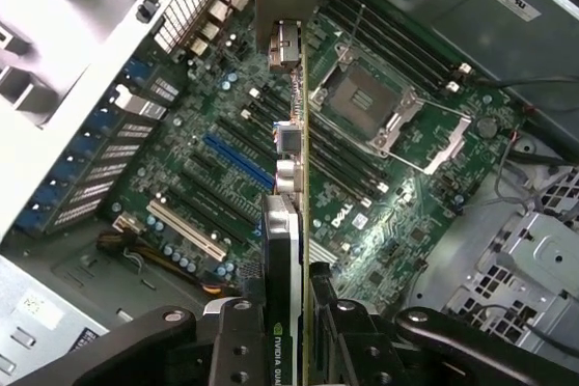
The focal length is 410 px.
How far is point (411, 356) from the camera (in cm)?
9.6
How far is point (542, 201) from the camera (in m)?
0.400
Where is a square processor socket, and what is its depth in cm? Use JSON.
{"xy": [361, 99], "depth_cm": 39.0}
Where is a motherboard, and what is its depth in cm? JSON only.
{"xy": [407, 140], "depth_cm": 39.4}
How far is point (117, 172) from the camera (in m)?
0.368
